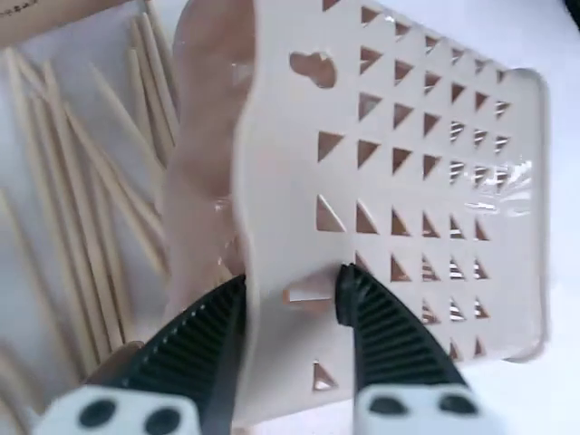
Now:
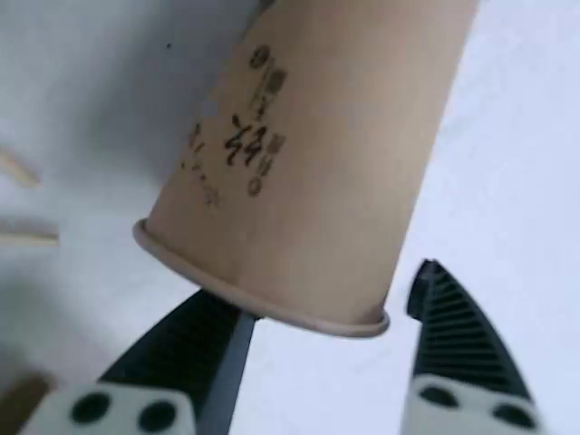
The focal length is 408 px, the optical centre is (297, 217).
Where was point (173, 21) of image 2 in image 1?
out of view
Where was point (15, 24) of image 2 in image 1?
out of view
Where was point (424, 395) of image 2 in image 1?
on the gripper
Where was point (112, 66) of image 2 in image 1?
out of view
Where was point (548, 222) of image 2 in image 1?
out of view
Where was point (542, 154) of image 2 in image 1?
out of view
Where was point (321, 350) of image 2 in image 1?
out of view
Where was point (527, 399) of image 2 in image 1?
on the gripper
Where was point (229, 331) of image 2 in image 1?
on the gripper
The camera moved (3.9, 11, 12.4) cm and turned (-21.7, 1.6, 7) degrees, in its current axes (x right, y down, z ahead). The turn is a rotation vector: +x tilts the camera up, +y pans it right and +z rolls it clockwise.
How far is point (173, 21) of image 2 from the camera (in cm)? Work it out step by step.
Match in image 1: out of view, so can't triangulate
Depth ≈ 12.5 cm
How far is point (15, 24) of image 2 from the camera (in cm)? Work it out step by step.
Match in image 1: out of view, so can't triangulate
Depth ≈ 11.3 cm
